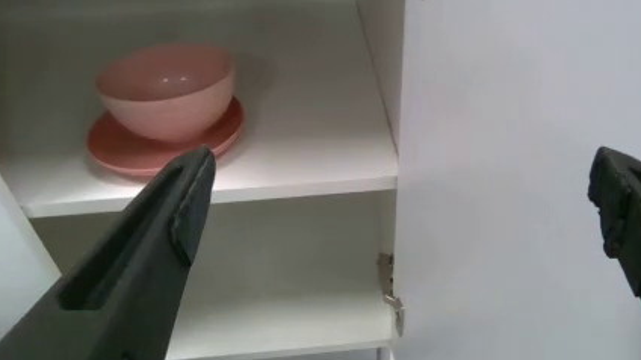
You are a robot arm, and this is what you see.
Need the closer of the point at (514, 111) and the point at (272, 103) to the camera.
a. the point at (514, 111)
b. the point at (272, 103)
Answer: a
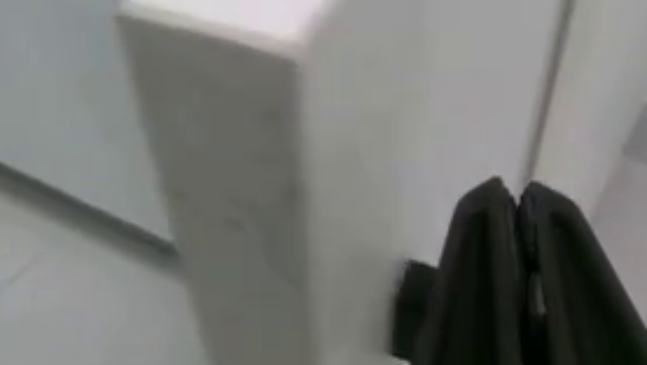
Need the closer of the point at (117, 246) and the point at (115, 141) to the camera.
a. the point at (117, 246)
b. the point at (115, 141)
Answer: b
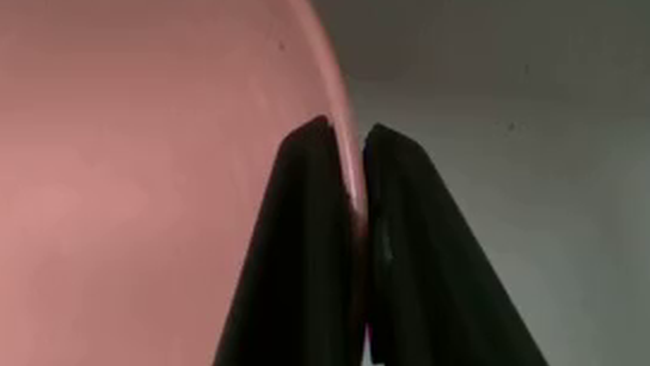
Need the closer of the plate at (37, 218) and the point at (330, 187) to the camera.
a. the plate at (37, 218)
b. the point at (330, 187)
Answer: b
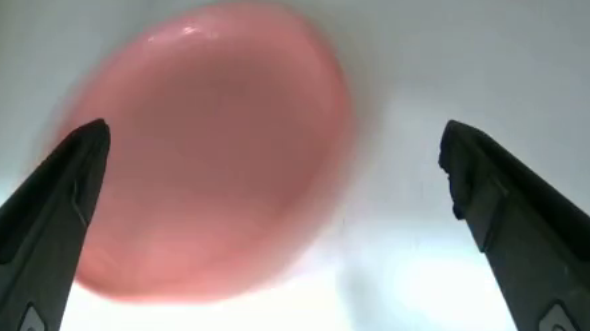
Need the closer of the point at (511, 112) and the plate at (210, 158) to the camera.
a. the point at (511, 112)
b. the plate at (210, 158)
Answer: a
